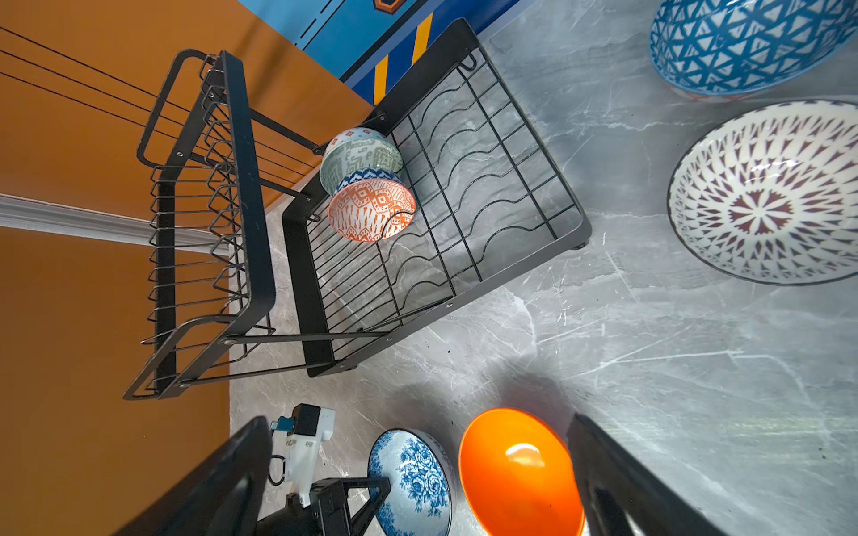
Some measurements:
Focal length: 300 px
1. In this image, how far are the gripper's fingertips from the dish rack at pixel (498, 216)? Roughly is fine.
31 centimetres
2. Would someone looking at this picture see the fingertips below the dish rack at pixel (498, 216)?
Yes
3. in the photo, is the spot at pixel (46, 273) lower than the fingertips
No
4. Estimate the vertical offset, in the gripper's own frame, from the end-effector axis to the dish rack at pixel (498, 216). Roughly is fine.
Down: 3 centimetres
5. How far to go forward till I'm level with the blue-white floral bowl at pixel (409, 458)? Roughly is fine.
17 centimetres
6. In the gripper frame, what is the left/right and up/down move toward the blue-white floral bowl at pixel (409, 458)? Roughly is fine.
Left: 1 centimetre; down: 29 centimetres
